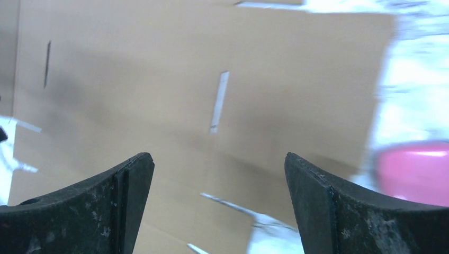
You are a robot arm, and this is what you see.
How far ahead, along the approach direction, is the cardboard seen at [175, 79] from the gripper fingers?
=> 0.108 m
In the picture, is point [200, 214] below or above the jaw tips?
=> below
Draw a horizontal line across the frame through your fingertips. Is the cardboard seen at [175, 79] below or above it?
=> above
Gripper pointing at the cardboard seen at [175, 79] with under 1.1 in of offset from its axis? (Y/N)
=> N
